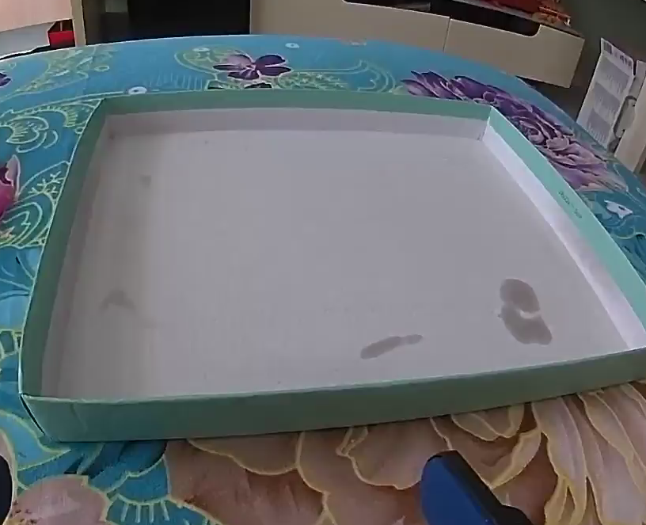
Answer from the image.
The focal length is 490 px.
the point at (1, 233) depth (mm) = 228
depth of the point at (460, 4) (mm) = 1423
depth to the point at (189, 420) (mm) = 149
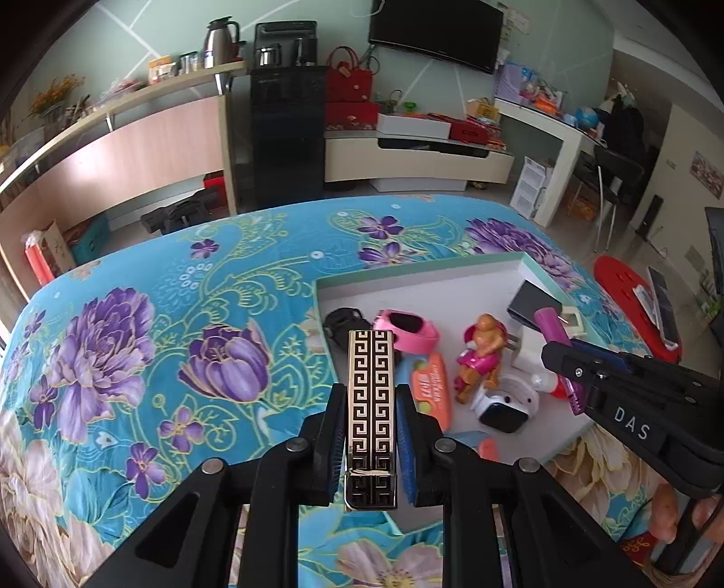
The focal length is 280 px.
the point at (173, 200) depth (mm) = 1187
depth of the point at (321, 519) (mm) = 151
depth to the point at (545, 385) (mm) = 198
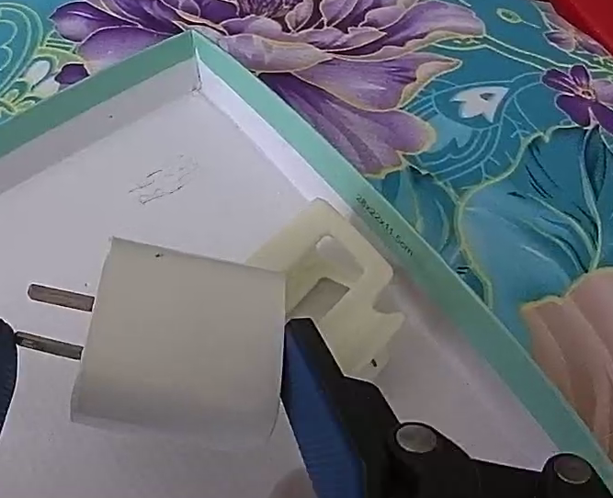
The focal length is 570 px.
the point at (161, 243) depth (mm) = 196
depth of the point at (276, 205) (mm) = 207
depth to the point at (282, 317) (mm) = 122
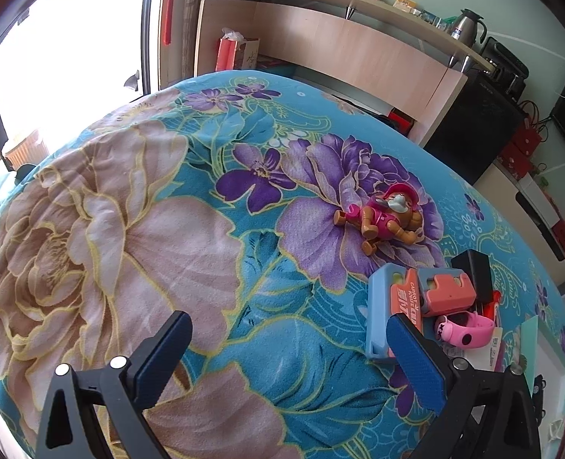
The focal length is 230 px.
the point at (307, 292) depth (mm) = 144
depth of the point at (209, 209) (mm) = 168
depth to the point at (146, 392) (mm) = 56
